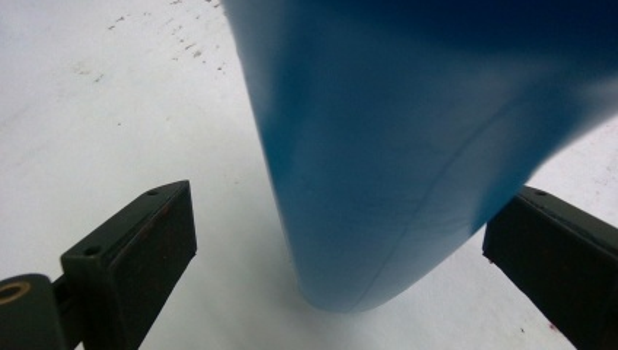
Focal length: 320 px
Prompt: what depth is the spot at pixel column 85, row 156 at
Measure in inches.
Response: Depth: 7.4 in.

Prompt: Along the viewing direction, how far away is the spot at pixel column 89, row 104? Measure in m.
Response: 0.206 m from the camera.

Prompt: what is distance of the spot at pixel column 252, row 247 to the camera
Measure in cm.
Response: It's 16.4 cm away.

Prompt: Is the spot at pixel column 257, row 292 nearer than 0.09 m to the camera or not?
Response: No

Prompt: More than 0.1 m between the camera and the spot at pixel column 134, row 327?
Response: No

